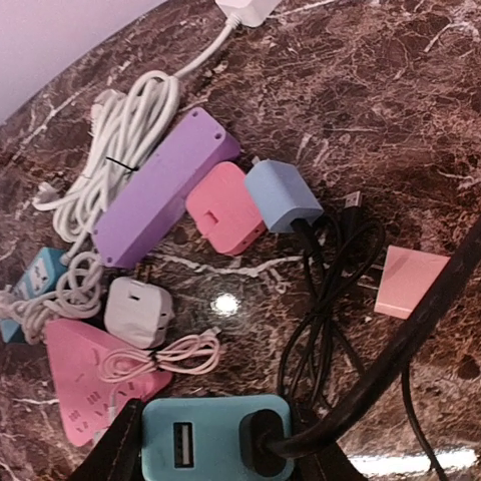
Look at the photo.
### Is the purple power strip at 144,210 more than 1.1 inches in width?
yes

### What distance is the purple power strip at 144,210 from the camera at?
It's about 11.3 inches away.

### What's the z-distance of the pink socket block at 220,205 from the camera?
The pink socket block at 220,205 sits about 10.4 inches away.

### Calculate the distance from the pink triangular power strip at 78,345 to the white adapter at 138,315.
They're about 2.6 inches apart.

